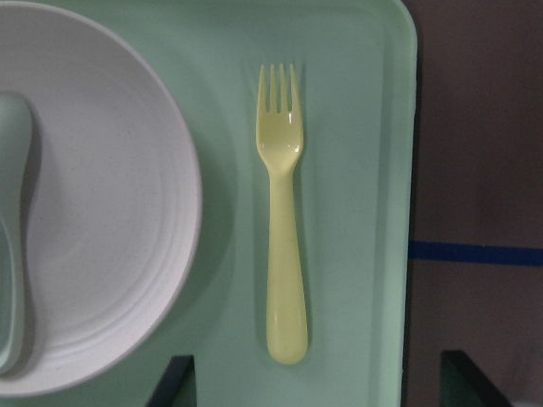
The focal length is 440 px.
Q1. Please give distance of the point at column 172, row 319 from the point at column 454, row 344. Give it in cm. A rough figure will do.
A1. They're about 15 cm apart.

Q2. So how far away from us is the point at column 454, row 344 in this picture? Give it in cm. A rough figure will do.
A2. It's about 24 cm away.

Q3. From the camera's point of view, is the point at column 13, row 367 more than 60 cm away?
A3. No.

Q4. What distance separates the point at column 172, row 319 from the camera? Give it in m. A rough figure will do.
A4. 0.24 m.

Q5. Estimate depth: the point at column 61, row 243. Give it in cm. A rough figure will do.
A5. 24 cm or so.

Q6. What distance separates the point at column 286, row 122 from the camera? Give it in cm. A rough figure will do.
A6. Somewhere near 24 cm.

